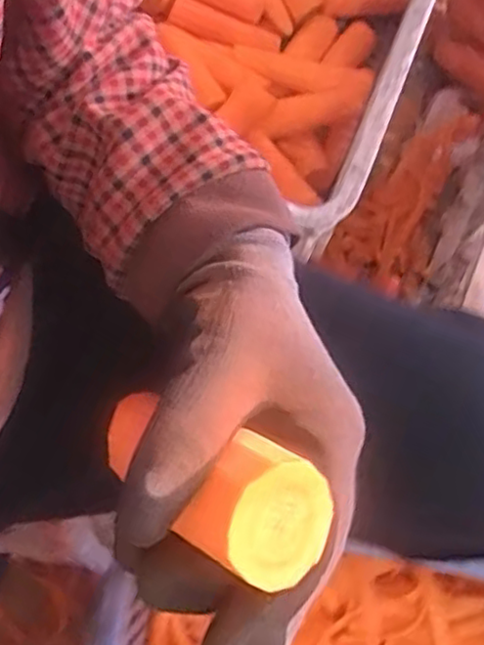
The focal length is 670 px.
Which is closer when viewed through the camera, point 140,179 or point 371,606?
point 140,179

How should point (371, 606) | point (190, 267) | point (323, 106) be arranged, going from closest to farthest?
point (190, 267), point (371, 606), point (323, 106)

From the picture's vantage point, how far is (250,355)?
239mm

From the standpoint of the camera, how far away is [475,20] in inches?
29.43

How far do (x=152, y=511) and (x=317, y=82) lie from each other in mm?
643

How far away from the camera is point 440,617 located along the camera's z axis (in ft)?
2.07

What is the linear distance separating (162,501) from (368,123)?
14.62 inches

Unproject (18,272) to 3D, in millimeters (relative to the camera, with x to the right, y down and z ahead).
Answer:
(-120, -28, 348)

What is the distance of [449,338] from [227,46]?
558 mm

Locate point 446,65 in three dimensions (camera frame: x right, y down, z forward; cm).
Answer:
(25.4, -32.4, 82.2)

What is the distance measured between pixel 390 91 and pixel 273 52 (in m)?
0.30

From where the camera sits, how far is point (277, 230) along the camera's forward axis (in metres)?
0.28

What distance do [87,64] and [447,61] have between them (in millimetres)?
648

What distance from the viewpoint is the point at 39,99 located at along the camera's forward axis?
1.043ft

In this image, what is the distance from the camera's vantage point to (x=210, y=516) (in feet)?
0.73

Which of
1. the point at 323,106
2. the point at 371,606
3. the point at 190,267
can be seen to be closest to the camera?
the point at 190,267

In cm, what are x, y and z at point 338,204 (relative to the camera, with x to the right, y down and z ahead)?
(6.9, -8.7, 48.0)

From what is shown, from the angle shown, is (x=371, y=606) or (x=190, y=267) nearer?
(x=190, y=267)

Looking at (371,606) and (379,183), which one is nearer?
(371,606)

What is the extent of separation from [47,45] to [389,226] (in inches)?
22.42

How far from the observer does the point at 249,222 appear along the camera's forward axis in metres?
0.28

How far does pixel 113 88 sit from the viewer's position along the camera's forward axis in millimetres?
298

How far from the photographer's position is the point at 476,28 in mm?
748
